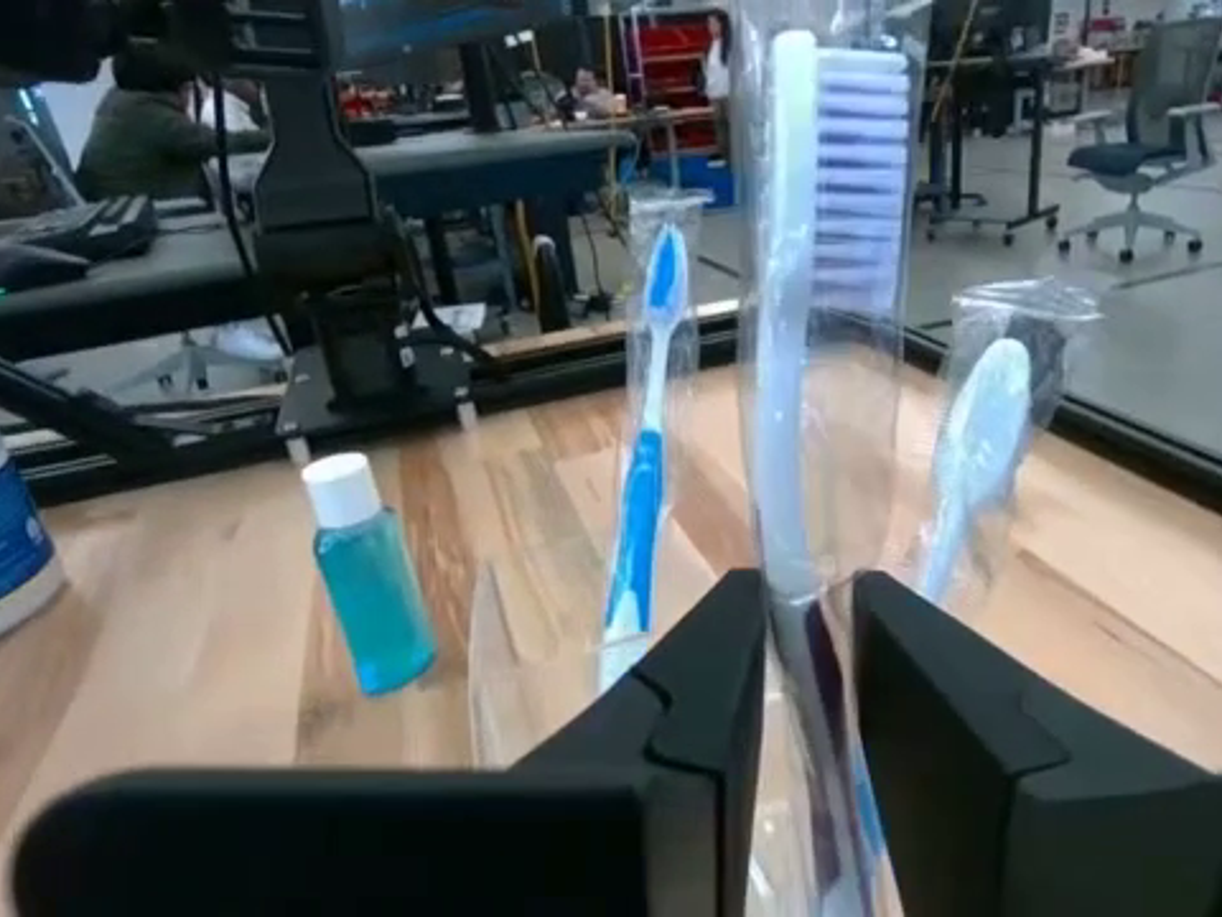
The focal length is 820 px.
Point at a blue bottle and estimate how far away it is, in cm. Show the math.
Position in the image: (362, 559)
Edges: (332, 456), (401, 685)
Apparent size = √((401 - 332)² + (685 - 456)²) = 239 px
True size ≈ 9.4 cm
Depth = focal length × true size / apparent size = 820 × 9.4 / 239 = 32.3 cm
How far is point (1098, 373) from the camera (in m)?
3.018
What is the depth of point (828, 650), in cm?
10.1
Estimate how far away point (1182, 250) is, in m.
4.432
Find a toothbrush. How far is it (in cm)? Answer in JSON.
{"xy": [630, 615], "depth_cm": 23.8}
